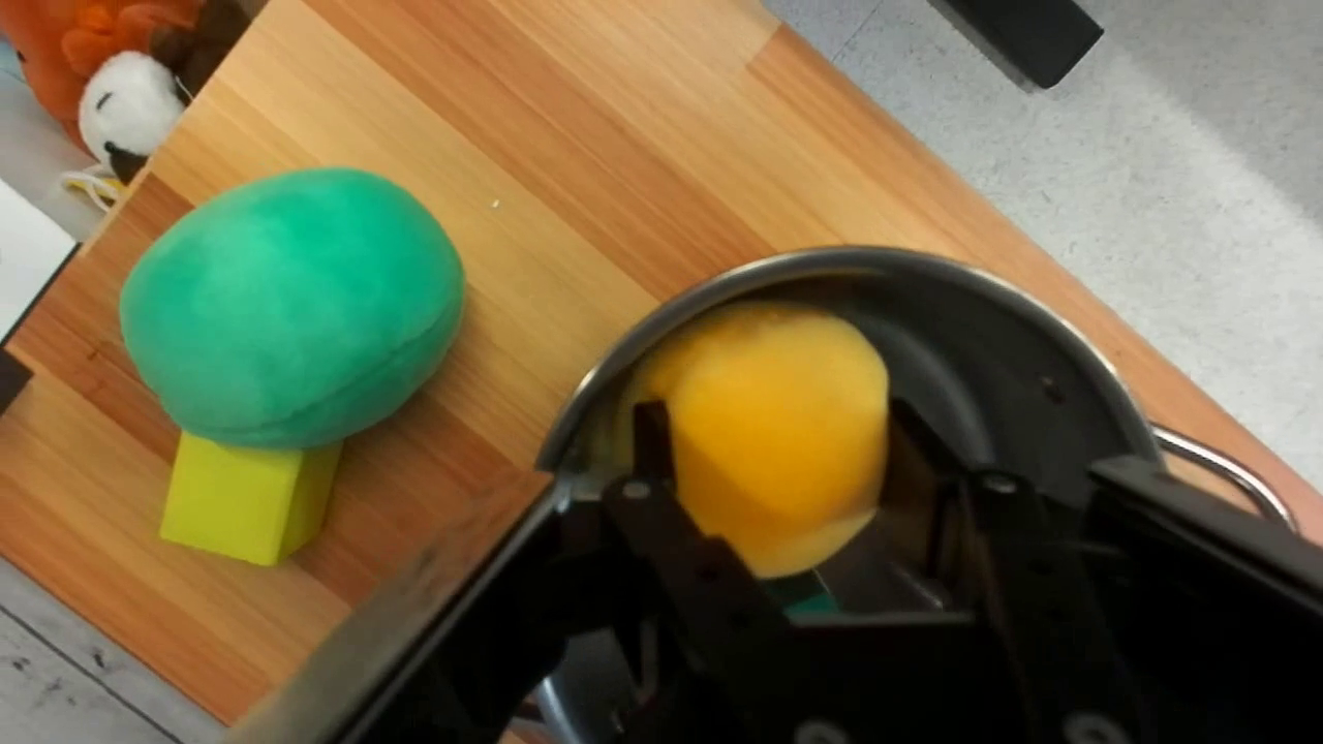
1. the green plush ball how wide
In millimetres, please. Answer in a sentence.
I'd put it at 68 mm.
2. As seen in the photo, which lies farther from the camera: the yellow plush toy or the silver pot? Answer in a sentence.
The silver pot sits farther back.
